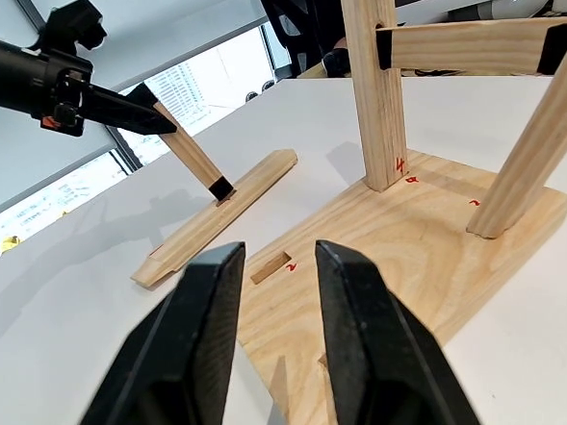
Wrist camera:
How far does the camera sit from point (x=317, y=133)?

44.6 cm

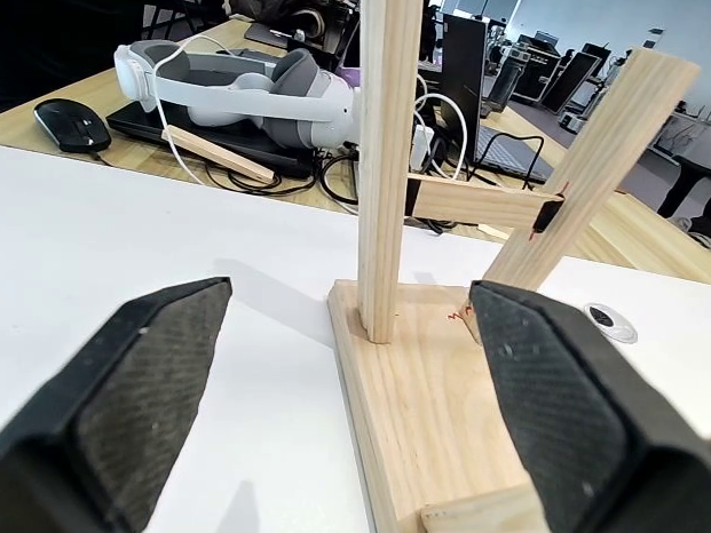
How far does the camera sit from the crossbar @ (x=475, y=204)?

21.7 cm

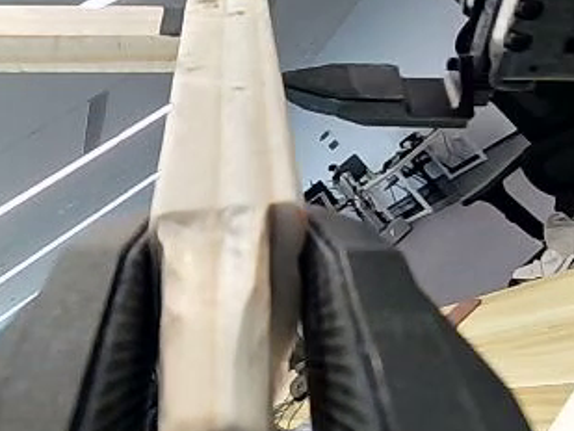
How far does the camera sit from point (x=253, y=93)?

11.0 cm

